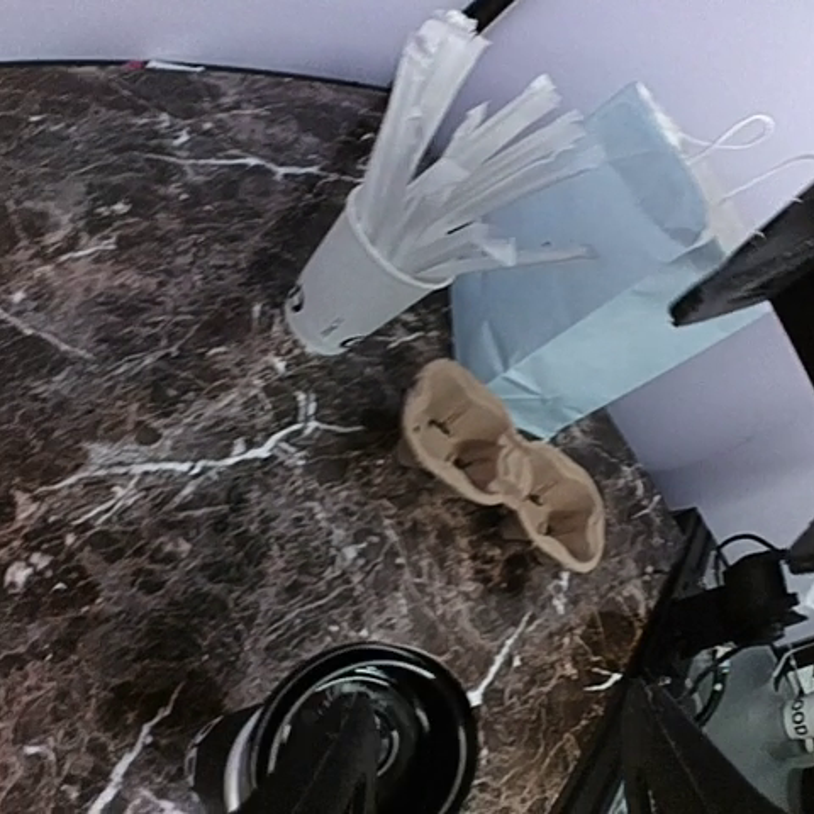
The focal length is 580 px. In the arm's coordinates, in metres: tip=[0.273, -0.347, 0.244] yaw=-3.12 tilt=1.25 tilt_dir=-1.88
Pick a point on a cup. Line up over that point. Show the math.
Cup: pixel (350, 292)
Going straight down, the gripper lands at: (252, 742)
Offset right in the picture ~ 0.020 m
Offset up in the picture ~ 0.271 m
Picture right, in the arm's axes = (cos(yaw), sin(yaw)) = (cos(-3.12), sin(-3.12)) = (-1.000, -0.022)
Picture up, in the arm's axes = (-sin(yaw), cos(yaw)) = (0.022, -1.000)
Move = offset right * picture right + offset up * picture up = 0.020 * (-1.000, -0.022) + 0.271 * (0.022, -1.000) = (-0.014, -0.271) m
Goal = tip + move = (0.273, -0.347) + (-0.014, -0.271) = (0.259, -0.618) m
Length of the move = sqrt((-0.014)**2 + (-0.271)**2) = 0.271 m
Already lined up (within 0.02 m)? 0.271 >= 0.02, so no
